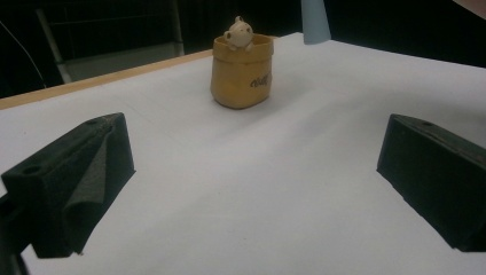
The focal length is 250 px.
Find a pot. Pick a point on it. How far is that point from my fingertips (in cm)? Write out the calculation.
Where the fingertips would meet: pixel (254, 126), depth ≈ 10.8 cm
Pot: pixel (241, 71), depth ≈ 42.5 cm
Forward = object depth − fingertip depth = 42.5 − 10.8 = 31.7 cm
Right of the fingertips ≈ -0.8 cm
Down from the fingertips ≈ -10.8 cm
Total distance = √(forward² + right² + down²) = √(31.7² + (-0.8)² + (-10.8)²) = 33.5 cm
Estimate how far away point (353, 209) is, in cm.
25.9
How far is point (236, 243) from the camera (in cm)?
22.8
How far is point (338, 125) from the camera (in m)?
0.402
